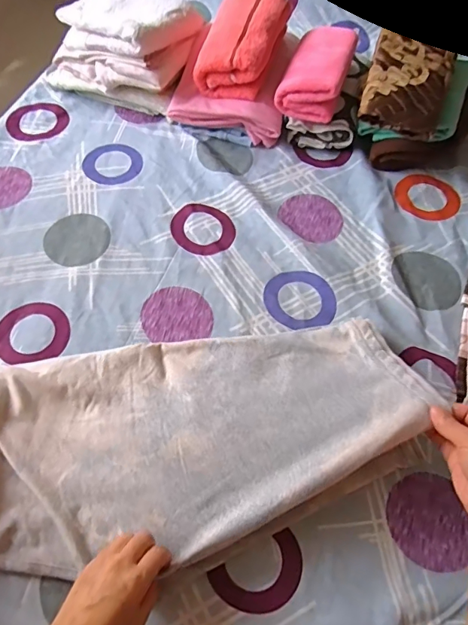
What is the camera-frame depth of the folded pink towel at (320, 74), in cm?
70.9
